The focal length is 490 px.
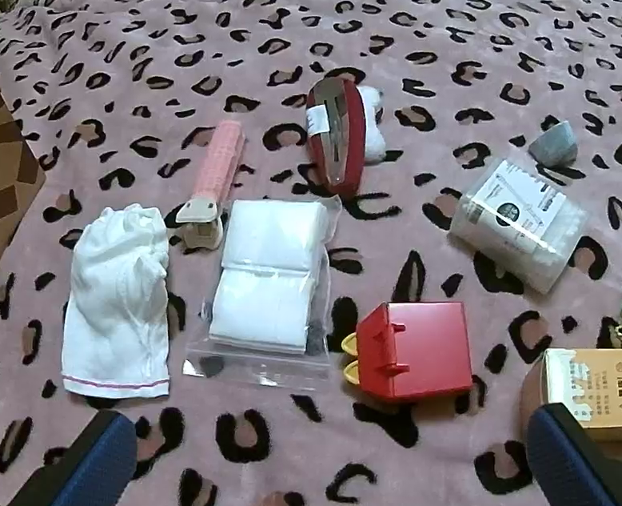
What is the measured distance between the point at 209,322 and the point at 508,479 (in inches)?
7.97

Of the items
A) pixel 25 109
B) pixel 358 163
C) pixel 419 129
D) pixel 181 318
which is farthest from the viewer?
pixel 25 109

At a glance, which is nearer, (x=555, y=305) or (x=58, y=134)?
(x=555, y=305)

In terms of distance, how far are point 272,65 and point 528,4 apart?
14.22 inches

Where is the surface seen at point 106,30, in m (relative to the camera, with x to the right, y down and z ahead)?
(-0.251, -0.272, 0.523)

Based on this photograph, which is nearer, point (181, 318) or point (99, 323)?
point (99, 323)

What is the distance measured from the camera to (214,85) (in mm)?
446

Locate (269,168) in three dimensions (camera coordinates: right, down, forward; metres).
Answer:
(-0.032, -0.064, 0.372)

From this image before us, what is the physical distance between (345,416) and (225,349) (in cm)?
8.3

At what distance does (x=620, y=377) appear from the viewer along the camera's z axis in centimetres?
21.9

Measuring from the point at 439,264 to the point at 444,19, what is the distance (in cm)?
34.2

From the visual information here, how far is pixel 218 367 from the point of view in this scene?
0.288 meters

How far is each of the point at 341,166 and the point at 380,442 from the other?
7.16 inches

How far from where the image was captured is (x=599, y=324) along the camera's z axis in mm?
280

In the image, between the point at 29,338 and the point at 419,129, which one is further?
the point at 419,129

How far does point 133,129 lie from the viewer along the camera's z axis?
1.353ft

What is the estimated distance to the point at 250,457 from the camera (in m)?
0.257

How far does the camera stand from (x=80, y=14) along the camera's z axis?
56.8cm

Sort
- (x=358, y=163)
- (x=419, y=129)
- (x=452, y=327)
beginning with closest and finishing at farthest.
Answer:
(x=452, y=327)
(x=358, y=163)
(x=419, y=129)

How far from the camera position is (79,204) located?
0.366 metres

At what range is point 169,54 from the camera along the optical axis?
48.5cm

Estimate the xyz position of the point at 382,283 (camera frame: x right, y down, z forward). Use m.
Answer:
(0.045, 0.019, 0.306)

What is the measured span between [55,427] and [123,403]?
0.169 feet
